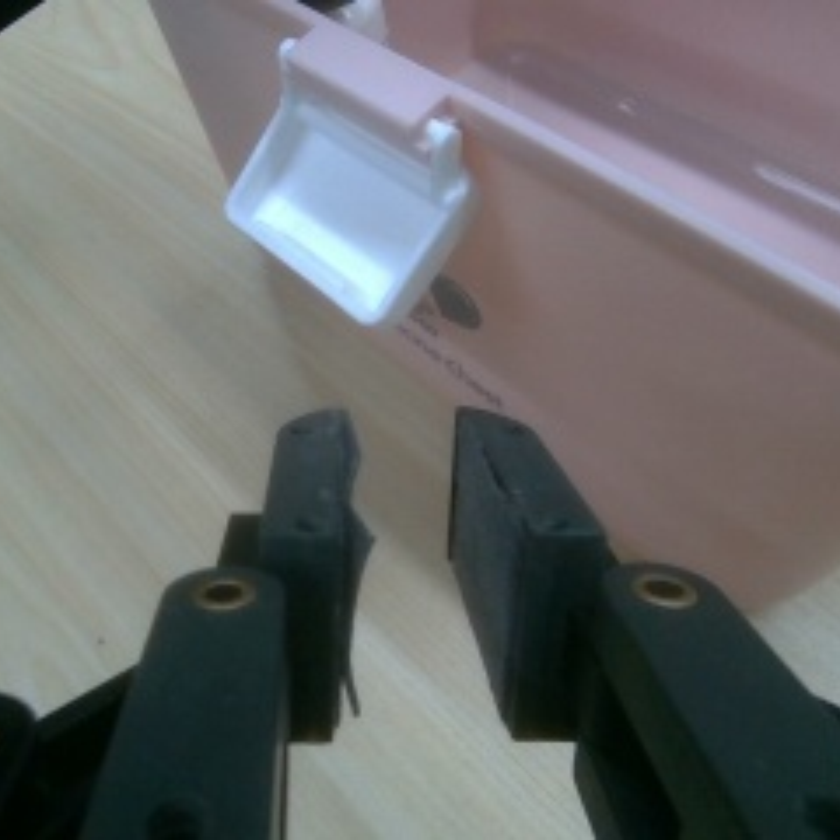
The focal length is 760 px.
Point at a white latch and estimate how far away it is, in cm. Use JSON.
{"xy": [351, 194], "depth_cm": 14.1}
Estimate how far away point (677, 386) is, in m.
0.127
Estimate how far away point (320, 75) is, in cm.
13.0
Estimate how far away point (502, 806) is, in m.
0.187
